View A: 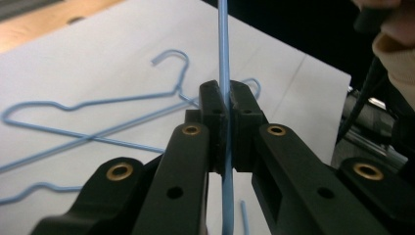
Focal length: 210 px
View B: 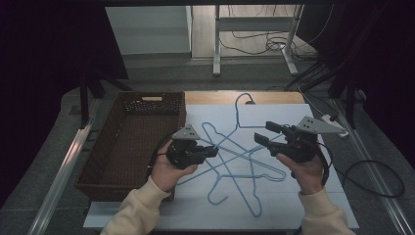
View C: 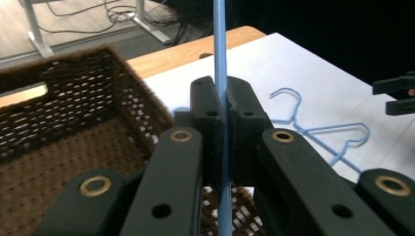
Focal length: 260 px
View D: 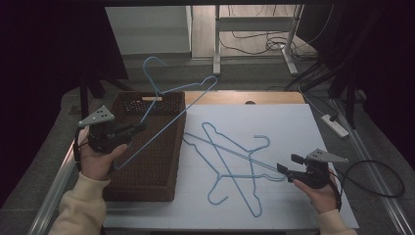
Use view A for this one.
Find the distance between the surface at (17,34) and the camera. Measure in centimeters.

37.0 centimeters

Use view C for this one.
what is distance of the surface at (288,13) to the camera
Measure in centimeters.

145.8 centimeters

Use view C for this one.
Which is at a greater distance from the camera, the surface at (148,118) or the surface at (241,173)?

the surface at (148,118)

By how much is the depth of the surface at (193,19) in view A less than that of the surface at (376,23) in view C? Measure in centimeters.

60.9 centimeters

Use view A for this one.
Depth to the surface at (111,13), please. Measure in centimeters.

42.4 centimeters

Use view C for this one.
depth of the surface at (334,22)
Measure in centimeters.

123.4 centimeters

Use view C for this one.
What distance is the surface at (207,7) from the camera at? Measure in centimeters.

202.9 centimeters

